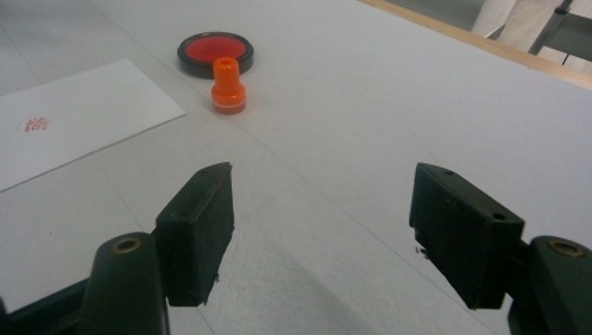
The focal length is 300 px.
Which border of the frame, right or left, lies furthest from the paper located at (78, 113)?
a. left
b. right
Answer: b.
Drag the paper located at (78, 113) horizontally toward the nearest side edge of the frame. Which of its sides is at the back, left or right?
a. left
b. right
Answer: b.
